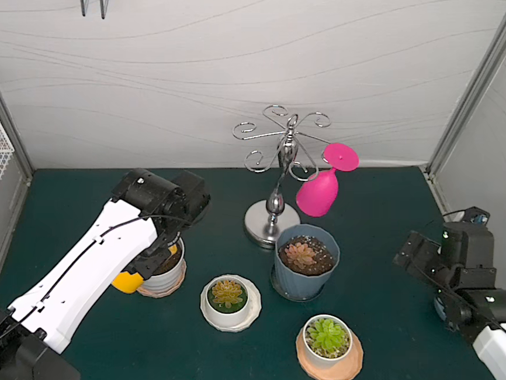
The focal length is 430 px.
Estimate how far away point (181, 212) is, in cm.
56.6
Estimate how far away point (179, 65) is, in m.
1.021
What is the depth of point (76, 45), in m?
0.982
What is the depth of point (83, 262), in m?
0.482
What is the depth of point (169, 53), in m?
0.990
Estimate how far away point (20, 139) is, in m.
1.166
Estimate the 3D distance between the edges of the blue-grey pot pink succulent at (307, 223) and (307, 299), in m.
0.169
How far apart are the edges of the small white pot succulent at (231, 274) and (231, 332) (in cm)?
12.1
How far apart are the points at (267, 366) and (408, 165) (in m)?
0.769
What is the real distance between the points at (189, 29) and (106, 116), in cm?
32.1
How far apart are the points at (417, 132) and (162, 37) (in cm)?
73.7
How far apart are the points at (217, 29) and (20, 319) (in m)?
0.750
